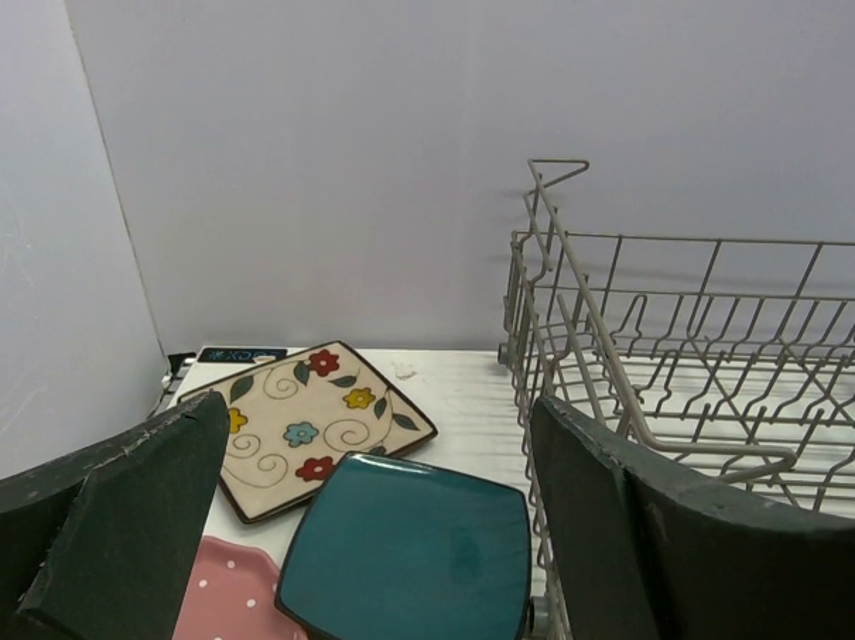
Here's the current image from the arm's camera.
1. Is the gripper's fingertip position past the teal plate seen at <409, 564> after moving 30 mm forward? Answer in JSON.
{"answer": false}
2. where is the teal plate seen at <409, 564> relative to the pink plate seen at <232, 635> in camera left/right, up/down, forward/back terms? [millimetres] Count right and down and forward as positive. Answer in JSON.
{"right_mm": 127, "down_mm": -35, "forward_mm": 41}
